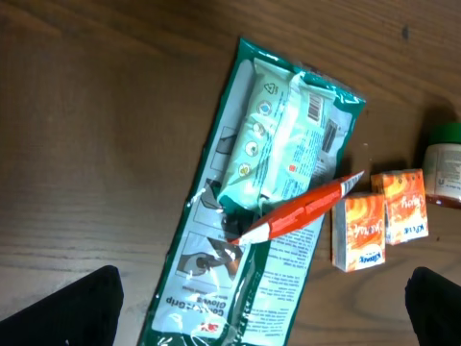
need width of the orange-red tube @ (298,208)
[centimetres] 2.7 cm
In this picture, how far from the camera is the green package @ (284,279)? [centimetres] 29.4 cm
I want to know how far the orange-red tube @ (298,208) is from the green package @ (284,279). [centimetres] 7.6 cm
